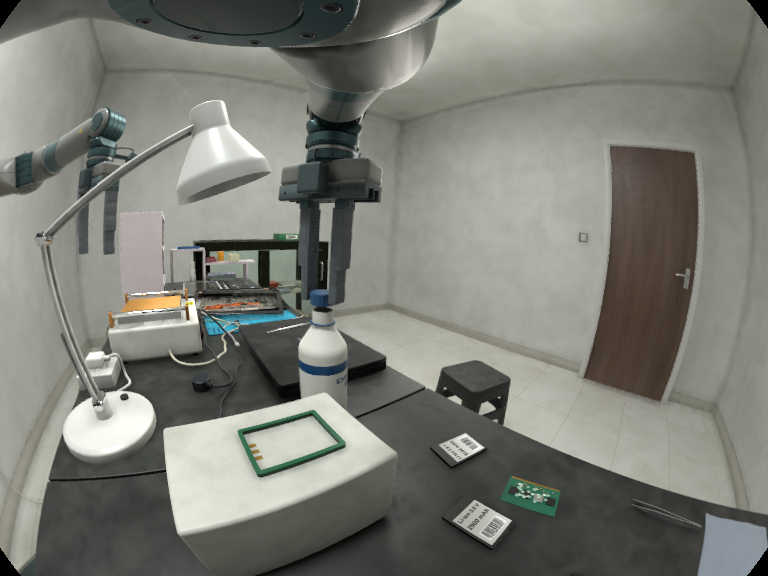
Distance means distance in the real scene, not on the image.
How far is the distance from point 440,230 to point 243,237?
2.178 meters

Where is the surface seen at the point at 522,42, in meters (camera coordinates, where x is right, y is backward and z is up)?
(1.074, -1.377, 1.903)

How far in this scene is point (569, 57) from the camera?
1351 millimetres

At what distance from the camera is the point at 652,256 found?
4.664ft

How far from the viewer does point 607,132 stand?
159.9 cm

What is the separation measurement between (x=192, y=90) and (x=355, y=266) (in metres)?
2.820

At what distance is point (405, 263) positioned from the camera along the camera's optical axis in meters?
3.673

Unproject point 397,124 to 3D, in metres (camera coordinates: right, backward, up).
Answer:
(0.190, -3.479, 2.306)

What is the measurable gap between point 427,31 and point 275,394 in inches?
19.53

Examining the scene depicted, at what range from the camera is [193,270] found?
4.220 ft

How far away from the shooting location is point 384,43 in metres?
0.075

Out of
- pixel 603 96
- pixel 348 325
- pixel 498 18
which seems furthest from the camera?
pixel 348 325

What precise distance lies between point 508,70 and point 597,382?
2.882 m

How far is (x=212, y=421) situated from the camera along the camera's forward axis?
204mm

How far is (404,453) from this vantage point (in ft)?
1.047

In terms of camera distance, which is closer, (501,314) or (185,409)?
(185,409)

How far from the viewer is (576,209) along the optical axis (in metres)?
1.973

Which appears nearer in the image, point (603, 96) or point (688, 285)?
point (688, 285)

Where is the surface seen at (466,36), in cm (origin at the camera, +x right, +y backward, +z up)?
(63.9, -147.5, 194.8)

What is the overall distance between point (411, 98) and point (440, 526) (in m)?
3.511

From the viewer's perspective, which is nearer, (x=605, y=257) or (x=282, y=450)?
(x=282, y=450)

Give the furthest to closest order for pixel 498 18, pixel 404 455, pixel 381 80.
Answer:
pixel 498 18 → pixel 404 455 → pixel 381 80

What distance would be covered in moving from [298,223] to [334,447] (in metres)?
2.958
